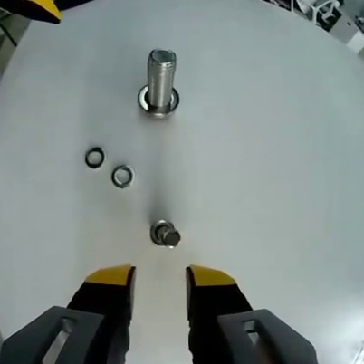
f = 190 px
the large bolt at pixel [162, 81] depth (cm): 12
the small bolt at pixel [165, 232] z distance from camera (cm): 14
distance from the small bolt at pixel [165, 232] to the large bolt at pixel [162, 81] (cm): 11
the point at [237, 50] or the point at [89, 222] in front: point at [89, 222]
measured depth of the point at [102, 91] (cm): 17
